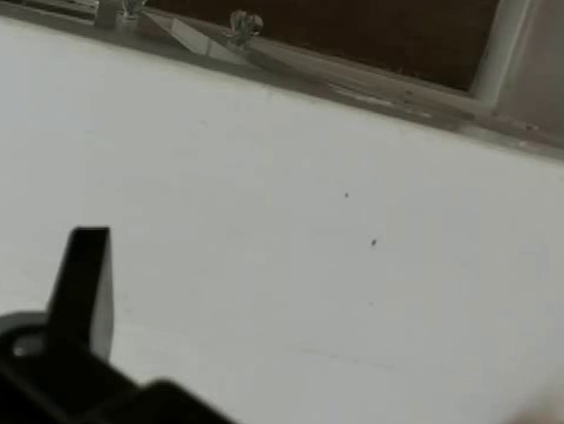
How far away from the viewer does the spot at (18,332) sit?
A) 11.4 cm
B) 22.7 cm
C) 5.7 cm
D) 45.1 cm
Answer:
A
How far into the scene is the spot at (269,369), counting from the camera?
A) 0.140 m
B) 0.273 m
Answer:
B
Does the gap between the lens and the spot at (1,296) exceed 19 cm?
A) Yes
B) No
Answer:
A
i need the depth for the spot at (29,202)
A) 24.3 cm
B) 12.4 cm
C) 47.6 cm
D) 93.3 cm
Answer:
A
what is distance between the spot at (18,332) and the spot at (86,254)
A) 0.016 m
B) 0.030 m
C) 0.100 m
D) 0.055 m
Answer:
B
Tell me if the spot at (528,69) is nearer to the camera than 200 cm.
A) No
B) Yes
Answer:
B
